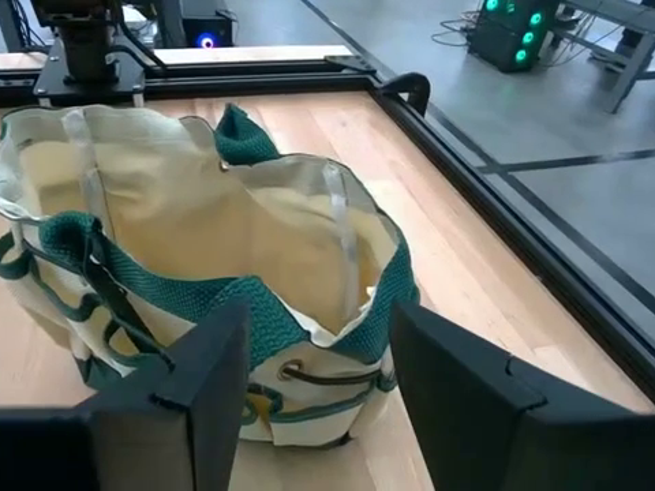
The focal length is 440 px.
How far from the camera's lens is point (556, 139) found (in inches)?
100.28

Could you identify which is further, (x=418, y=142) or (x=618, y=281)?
(x=618, y=281)

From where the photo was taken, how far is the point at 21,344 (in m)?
0.264

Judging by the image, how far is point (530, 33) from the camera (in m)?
3.154

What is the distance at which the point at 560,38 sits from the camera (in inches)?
136.24

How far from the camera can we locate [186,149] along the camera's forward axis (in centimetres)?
22.9

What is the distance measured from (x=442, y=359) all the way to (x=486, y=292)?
0.294 metres

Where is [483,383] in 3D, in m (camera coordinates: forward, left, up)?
(0.068, -0.023, -0.020)

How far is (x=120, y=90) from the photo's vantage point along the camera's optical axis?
1.663ft

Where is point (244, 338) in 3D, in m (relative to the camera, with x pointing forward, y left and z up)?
(0.094, 0.018, -0.020)

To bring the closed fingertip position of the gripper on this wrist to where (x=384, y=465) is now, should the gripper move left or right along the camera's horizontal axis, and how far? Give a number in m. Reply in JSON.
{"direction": "right", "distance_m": 0.031}

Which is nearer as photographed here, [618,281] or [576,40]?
[618,281]

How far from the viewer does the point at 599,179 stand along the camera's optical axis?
7.410 ft

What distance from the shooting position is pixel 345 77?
61.4cm

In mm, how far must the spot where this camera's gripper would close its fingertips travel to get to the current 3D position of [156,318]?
79

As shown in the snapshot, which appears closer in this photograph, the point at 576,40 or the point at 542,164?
the point at 542,164

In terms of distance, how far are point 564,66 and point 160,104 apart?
3.764 meters

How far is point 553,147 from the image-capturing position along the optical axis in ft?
8.111

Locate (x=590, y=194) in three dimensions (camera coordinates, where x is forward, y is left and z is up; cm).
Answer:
(215.2, -119.9, 23.6)

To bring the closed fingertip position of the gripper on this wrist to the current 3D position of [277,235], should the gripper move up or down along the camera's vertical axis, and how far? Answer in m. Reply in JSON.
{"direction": "up", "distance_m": 0.024}

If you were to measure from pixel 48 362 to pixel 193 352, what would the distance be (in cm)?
24.3

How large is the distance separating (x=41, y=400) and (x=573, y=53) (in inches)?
169.11

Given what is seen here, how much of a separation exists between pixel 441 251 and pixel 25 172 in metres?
0.307

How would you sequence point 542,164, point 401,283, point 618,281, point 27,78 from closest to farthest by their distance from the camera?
point 401,283, point 27,78, point 618,281, point 542,164

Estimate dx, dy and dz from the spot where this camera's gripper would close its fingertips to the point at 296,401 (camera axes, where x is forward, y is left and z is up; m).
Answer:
(0.057, 0.011, -0.041)

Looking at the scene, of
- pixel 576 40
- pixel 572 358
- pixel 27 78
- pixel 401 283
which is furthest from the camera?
pixel 576 40

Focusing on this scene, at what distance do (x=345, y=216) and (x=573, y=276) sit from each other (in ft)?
0.785
